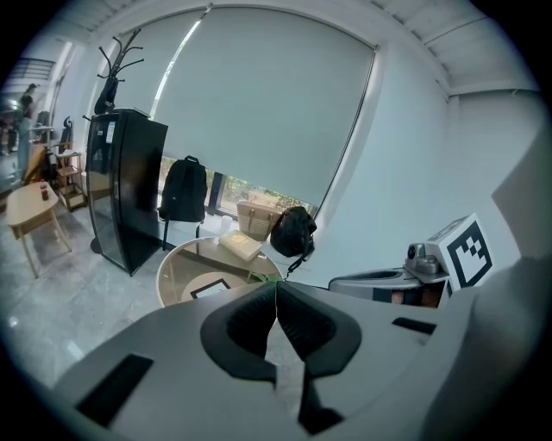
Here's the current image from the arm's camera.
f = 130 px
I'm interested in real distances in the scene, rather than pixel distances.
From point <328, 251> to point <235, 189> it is 1040 millimeters.
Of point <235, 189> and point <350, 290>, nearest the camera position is point <350, 290>.
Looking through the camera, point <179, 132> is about 862 millimeters away.
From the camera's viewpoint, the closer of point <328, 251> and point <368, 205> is point <368, 205>.
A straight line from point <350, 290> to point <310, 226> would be 864 millimeters long.
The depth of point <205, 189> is 1006 millimeters.
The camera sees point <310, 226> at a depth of 976 millimeters.
